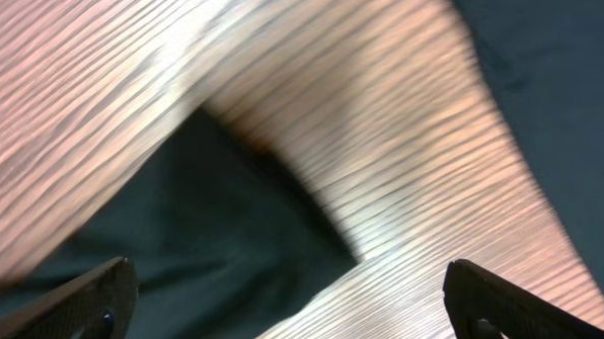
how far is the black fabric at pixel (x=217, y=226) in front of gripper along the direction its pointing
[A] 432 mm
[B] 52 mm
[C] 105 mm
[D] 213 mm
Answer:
C
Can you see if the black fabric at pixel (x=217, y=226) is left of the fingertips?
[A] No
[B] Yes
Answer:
B
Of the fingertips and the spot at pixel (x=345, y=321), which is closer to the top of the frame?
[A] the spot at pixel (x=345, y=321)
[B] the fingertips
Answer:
B
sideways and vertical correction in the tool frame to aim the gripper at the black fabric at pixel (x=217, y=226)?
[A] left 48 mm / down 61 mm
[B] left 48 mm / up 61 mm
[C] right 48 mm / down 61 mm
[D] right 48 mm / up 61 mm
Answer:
A
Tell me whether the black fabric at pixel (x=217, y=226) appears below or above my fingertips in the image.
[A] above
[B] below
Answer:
A
